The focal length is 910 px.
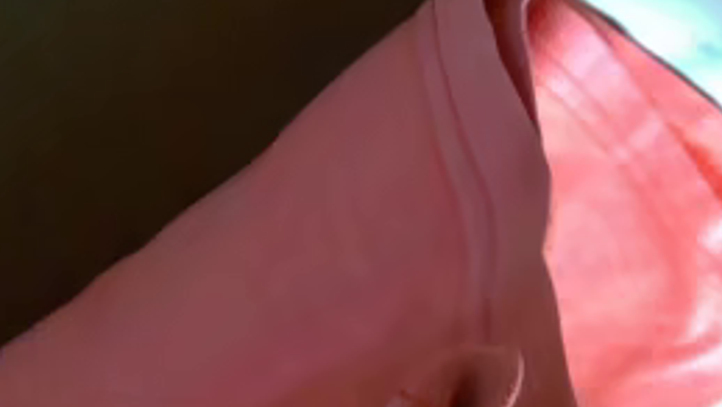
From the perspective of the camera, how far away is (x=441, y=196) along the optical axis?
20.0 cm

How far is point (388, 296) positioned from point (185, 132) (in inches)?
3.13

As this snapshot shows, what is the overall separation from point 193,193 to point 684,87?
0.143 meters

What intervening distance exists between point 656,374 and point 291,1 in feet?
0.590

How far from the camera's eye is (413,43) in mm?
205

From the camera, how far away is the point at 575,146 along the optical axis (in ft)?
0.818

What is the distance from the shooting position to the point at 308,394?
0.736ft

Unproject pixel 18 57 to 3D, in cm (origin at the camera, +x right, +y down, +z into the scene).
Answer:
(-8.7, -3.7, 23.4)

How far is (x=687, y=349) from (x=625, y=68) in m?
0.110

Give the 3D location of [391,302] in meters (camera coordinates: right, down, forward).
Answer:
(0.008, 0.023, 0.210)

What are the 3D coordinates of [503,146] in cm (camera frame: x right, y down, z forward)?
(3.1, -1.2, 19.4)

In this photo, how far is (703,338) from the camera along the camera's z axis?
0.295 meters

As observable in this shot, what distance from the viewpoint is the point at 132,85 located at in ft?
0.791

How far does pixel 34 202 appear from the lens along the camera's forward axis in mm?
260

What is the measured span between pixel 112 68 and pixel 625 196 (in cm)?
14.8

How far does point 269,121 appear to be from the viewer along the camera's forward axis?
250 mm

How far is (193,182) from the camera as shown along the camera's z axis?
26.1cm
